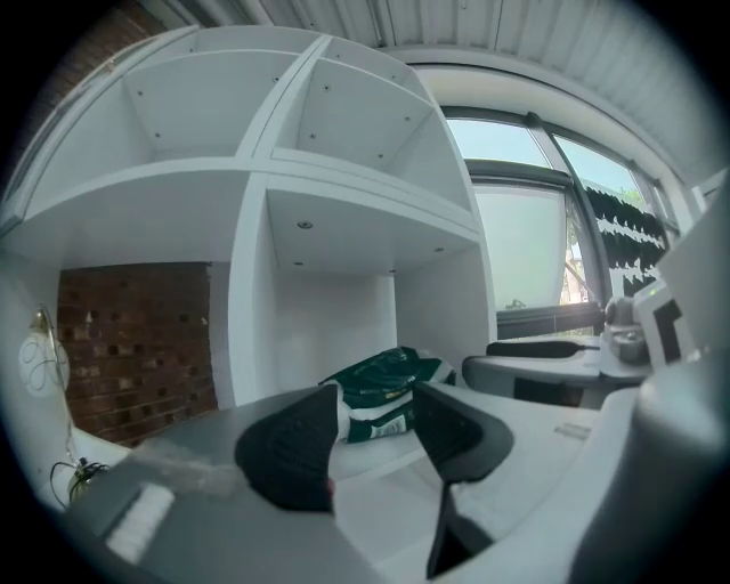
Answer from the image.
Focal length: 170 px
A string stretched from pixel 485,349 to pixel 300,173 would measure 27.9 centimeters.
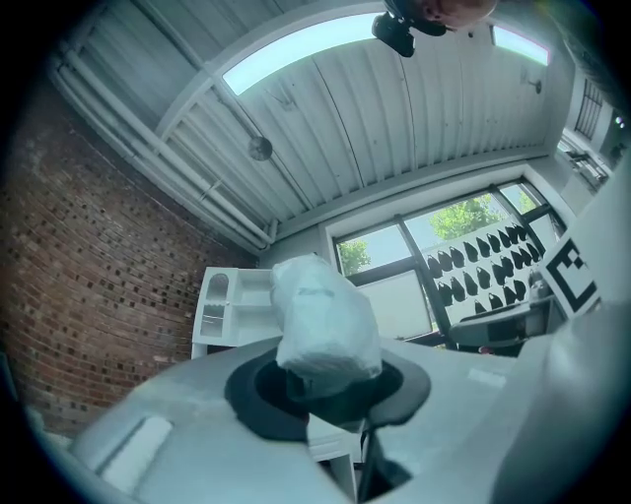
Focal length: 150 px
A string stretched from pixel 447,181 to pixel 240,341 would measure 281.7 centimeters.
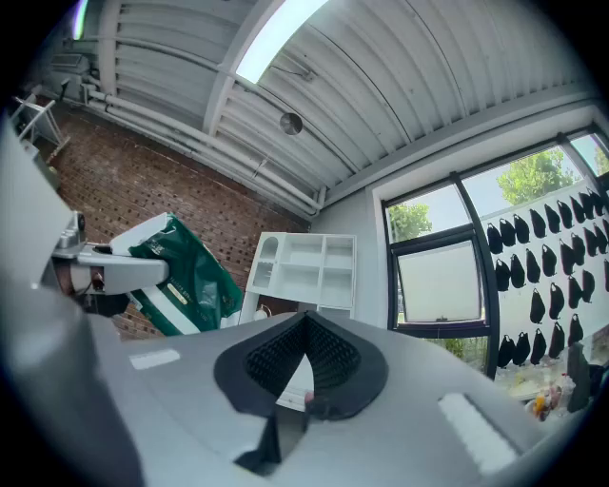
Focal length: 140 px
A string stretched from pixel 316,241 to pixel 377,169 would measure 110.3 centimeters.
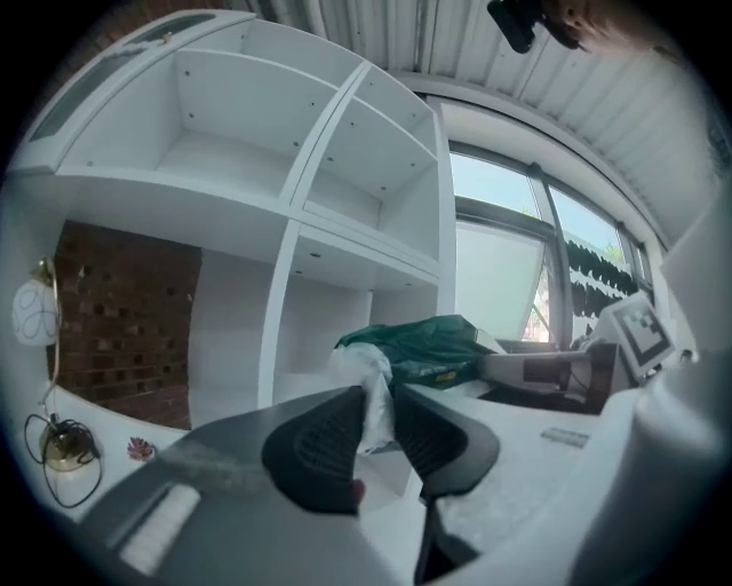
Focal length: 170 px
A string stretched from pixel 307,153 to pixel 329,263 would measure 16.0 centimeters.
